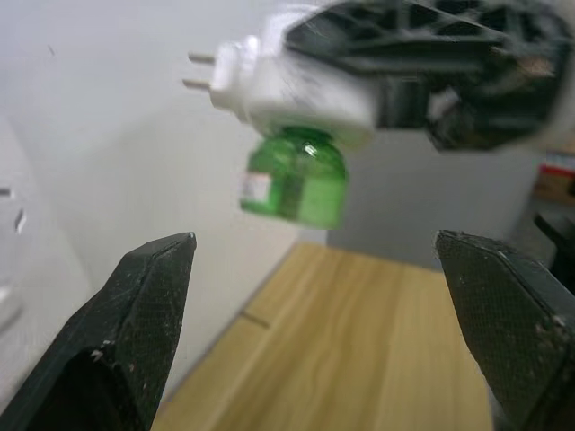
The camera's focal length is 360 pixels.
Using depth, how far is the bottle seen at x=298, y=178 from the spot at x=403, y=349?
369 millimetres
Say the depth of the bottle seen at x=298, y=178.
118 millimetres
How far is the spot at x=553, y=99 from me, looking through this camera?
114 millimetres
Checking: how far is the spot at x=189, y=251 from my camera right now?
98 millimetres
What's the as-the-crow-flies distance from the spot at x=287, y=275 to the spot at x=553, y=99?
498 millimetres
What distance separates the spot at x=238, y=406 from the camera?
360 millimetres
